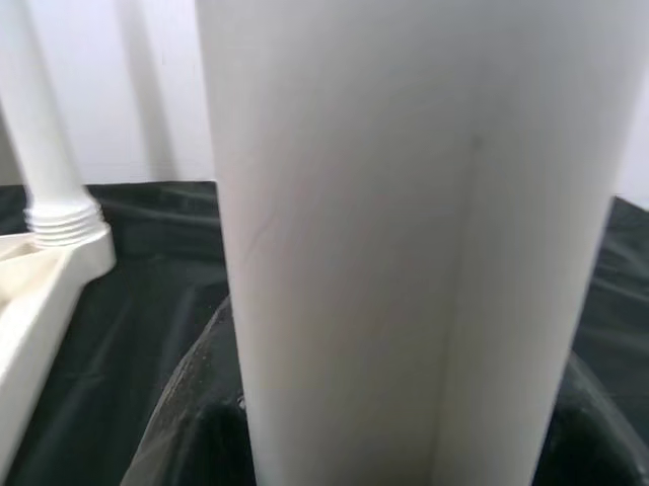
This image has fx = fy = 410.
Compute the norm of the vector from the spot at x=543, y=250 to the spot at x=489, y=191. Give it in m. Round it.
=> Just about 0.01 m.
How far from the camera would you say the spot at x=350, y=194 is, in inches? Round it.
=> It's 2 in away.
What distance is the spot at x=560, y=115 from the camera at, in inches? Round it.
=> Maybe 2 in.
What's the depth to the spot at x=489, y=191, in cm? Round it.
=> Roughly 5 cm.
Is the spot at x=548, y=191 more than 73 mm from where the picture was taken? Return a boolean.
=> false
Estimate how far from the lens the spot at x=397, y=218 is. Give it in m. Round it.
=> Roughly 0.05 m from the viewpoint.
